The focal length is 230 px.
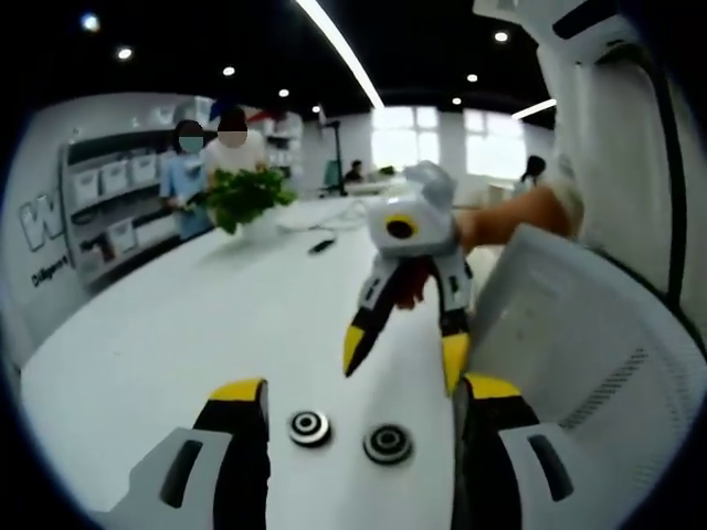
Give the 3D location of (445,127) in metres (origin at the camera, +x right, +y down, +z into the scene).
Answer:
(1.889, -3.133, 4.172)

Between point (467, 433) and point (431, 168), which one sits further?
point (431, 168)

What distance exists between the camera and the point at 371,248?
68.2cm

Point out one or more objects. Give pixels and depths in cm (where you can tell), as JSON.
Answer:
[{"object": "grey mesh chair", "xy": [573, 342]}, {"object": "potted plant", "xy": [245, 197], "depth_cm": 68.9}]

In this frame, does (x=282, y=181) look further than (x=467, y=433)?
Yes

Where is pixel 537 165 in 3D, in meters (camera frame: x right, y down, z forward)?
(1.387, -0.826, 1.293)

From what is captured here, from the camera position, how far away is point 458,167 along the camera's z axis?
14.420ft

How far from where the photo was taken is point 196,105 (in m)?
1.596

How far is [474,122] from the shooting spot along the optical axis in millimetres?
3956

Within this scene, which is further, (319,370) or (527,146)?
(527,146)

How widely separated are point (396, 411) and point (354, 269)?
37.5 cm

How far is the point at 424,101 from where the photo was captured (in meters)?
4.029

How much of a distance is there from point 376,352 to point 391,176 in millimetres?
4388

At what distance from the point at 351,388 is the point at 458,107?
568.1cm

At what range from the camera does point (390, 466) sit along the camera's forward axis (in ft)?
0.512

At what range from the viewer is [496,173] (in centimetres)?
423.0

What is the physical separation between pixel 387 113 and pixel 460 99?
1709mm

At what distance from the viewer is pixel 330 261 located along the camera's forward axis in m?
0.615
